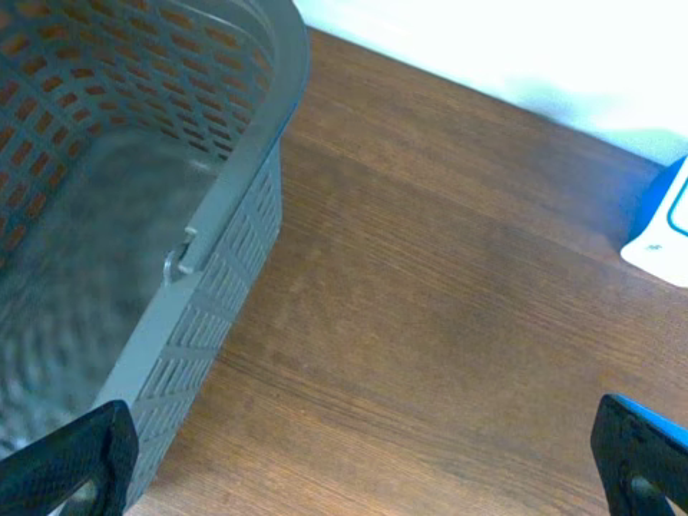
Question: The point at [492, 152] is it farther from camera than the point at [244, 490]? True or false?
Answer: True

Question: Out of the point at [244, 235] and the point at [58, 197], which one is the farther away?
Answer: The point at [58, 197]

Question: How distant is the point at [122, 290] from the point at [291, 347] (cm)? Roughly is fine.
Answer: 18 centimeters

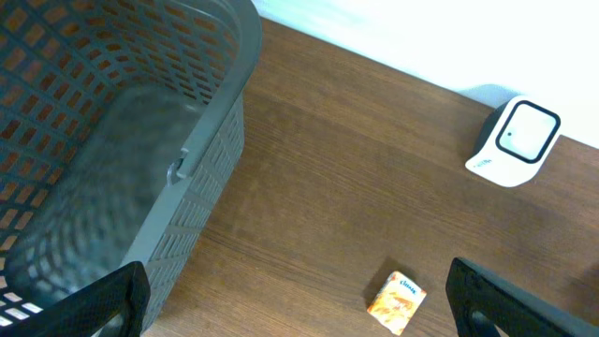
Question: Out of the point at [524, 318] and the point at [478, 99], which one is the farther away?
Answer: The point at [478, 99]

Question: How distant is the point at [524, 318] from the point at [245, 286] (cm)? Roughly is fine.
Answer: 46 centimeters

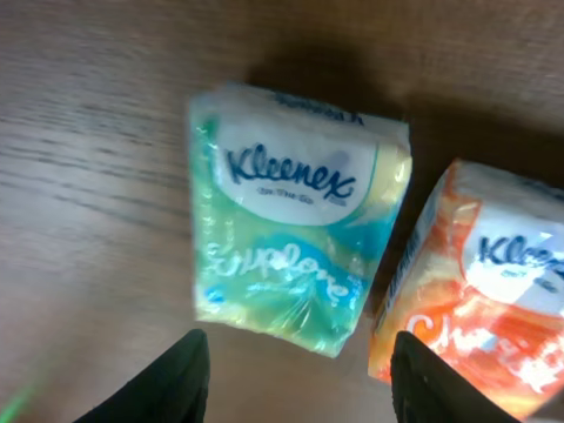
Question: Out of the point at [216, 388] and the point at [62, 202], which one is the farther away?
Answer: The point at [216, 388]

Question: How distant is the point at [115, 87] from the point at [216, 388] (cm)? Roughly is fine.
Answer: 16 centimeters

